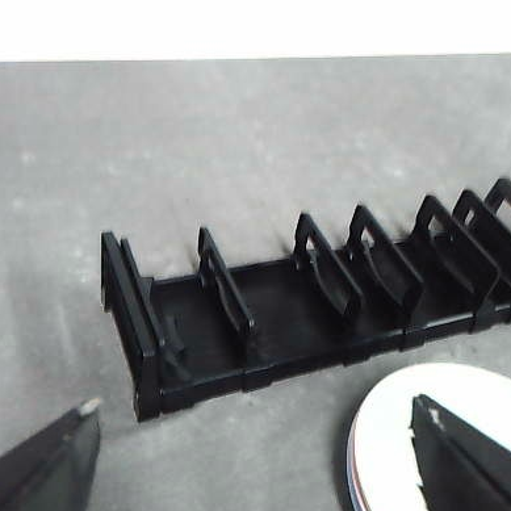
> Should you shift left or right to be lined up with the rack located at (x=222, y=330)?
Left.
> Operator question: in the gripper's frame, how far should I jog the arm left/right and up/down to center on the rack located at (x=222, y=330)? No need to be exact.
0.03 m to the left, 0.14 m down.
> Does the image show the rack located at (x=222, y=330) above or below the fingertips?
Above.
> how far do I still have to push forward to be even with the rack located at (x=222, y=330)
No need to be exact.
0.33 m.
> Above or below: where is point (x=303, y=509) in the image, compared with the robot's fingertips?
Below.
